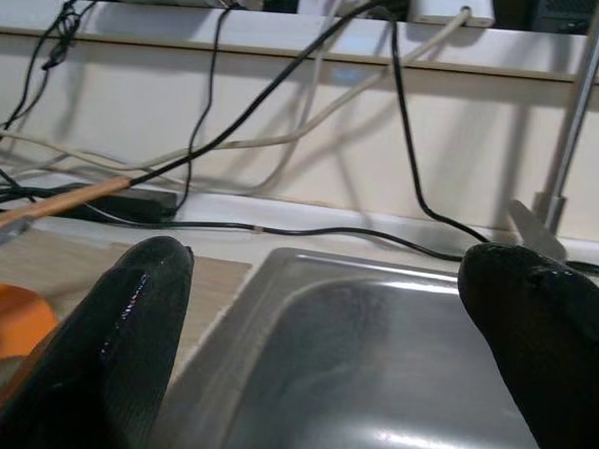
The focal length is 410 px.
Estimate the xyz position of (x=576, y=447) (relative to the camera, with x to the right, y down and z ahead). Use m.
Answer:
(0.045, 0.036, 0.066)

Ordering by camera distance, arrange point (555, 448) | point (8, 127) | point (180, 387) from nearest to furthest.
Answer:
point (555, 448)
point (180, 387)
point (8, 127)

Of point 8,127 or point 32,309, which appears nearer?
point 32,309

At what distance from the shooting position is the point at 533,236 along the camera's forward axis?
14.72 inches

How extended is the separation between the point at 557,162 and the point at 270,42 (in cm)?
31.0

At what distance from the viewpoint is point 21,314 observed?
0.22 metres

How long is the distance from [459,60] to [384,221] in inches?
7.34

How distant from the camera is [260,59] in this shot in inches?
17.84

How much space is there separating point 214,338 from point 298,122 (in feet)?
0.95

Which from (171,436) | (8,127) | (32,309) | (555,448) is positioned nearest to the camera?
(555,448)

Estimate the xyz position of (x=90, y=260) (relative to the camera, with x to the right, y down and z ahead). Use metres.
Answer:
(-0.178, 0.031, 0.344)

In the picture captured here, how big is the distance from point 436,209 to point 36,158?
499mm

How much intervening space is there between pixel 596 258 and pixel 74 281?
515 mm

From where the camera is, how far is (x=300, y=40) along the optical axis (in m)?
0.42

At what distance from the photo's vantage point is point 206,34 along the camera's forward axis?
43.3 centimetres

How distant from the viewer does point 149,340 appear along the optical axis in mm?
73

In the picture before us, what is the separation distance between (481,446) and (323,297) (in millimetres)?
227

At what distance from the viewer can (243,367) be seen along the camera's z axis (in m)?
0.22

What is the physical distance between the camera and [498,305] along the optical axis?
0.09 meters

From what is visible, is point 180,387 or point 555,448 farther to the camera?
point 180,387

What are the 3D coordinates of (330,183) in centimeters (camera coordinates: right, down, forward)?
(3.6, -4.8, 48.2)

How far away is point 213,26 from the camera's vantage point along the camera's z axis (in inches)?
16.91
